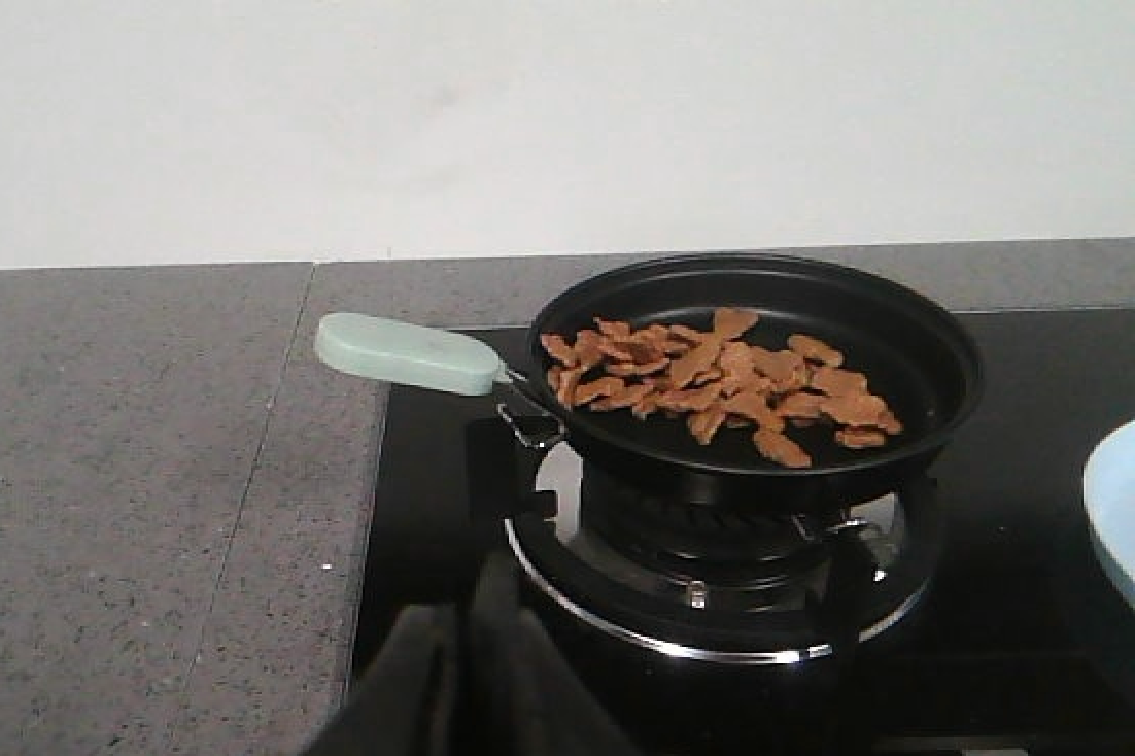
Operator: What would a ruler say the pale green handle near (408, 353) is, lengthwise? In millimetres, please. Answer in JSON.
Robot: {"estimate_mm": 67}
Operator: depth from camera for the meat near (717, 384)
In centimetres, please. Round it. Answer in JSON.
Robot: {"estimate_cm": 38}
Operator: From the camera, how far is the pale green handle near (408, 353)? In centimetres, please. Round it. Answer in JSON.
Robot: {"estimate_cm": 34}
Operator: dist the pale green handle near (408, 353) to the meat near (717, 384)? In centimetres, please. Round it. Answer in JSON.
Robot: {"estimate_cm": 12}
